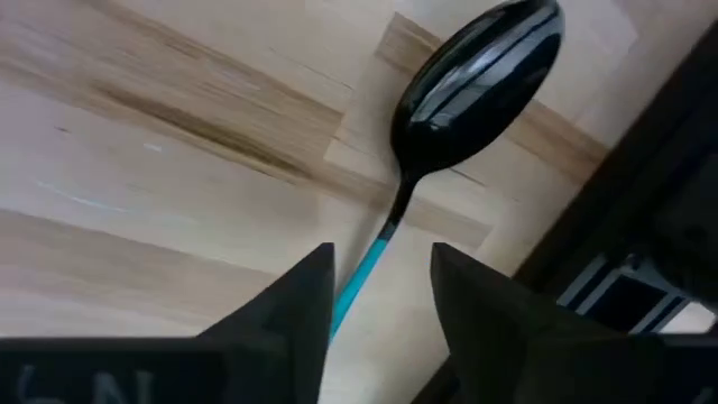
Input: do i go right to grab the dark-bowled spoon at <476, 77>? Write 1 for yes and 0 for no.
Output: 1
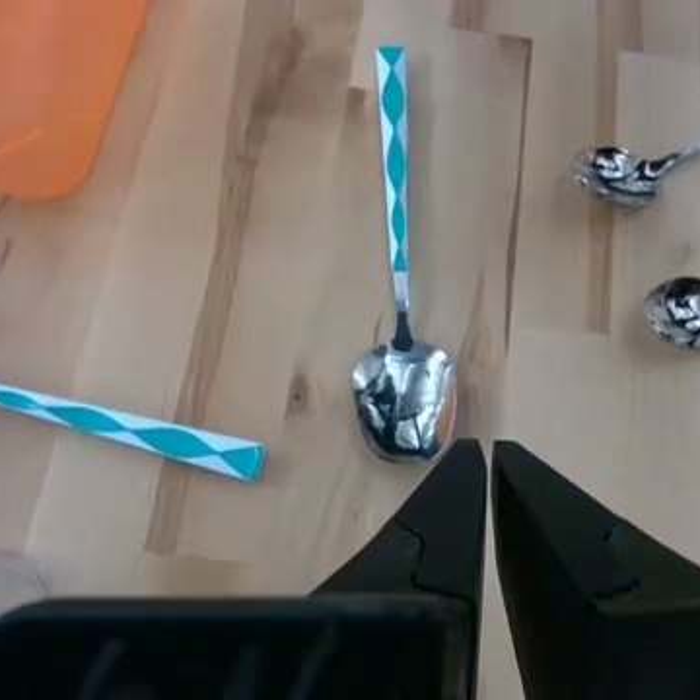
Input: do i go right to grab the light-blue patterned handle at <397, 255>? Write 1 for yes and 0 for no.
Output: 0
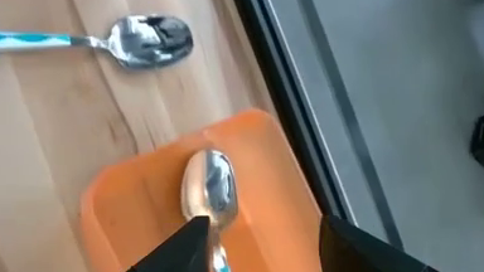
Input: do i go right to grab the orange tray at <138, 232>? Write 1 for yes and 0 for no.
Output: 0
